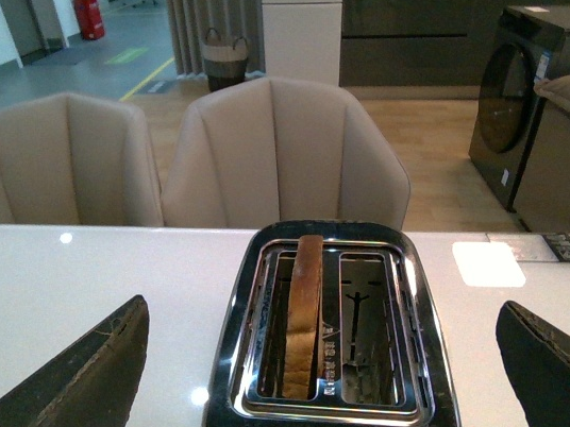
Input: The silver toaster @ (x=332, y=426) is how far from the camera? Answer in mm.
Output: 236
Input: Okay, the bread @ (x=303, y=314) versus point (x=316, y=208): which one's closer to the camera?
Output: bread @ (x=303, y=314)
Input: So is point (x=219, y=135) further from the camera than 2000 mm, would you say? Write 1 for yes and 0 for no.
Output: 0
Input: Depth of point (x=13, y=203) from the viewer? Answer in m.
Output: 0.893
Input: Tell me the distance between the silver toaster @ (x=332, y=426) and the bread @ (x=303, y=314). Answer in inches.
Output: 2.7
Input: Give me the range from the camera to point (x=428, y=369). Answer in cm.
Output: 26.8
